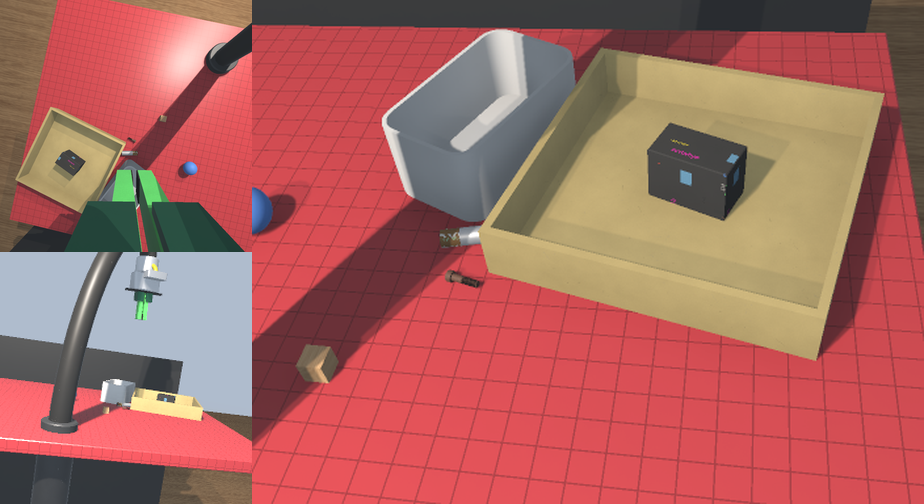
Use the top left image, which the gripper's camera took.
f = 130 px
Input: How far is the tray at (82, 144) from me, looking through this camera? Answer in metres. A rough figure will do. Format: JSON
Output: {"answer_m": 0.44}
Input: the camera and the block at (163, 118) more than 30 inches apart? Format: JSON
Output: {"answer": false}
